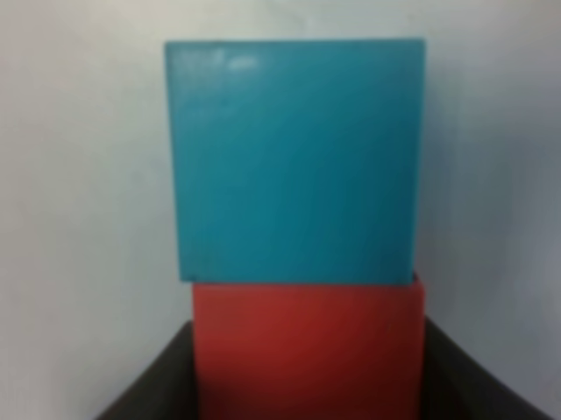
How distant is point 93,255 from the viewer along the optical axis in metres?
0.130

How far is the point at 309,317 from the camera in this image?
97 millimetres

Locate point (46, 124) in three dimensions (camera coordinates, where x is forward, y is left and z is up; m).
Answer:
(0.121, 0.053, 0.019)

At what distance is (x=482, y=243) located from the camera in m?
0.127

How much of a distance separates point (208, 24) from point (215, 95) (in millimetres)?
36

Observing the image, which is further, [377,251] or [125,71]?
[125,71]

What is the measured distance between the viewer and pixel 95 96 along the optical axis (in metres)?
0.120

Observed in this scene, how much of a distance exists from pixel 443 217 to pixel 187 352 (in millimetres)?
66

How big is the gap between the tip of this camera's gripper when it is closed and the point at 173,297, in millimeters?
33

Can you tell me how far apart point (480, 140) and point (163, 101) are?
0.234 feet

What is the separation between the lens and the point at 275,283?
0.314 ft

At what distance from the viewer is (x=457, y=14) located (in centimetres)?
11.3

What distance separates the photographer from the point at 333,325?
0.098 meters

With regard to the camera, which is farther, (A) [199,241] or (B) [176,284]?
(B) [176,284]

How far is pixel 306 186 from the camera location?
0.091 meters

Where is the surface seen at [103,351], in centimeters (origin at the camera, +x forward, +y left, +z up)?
(13.6, 4.5, -3.6)

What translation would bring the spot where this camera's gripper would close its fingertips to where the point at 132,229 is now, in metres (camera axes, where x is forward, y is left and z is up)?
(0.008, 0.038, 0.025)

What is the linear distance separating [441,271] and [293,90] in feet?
0.217

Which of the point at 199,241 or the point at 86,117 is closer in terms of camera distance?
the point at 199,241

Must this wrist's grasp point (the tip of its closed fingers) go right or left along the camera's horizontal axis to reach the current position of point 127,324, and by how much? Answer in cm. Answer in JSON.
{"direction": "left", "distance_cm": 4.1}

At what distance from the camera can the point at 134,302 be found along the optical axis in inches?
5.21

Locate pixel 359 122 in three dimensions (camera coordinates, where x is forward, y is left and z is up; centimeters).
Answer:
(8.7, -1.3, 1.4)

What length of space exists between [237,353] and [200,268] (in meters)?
0.018
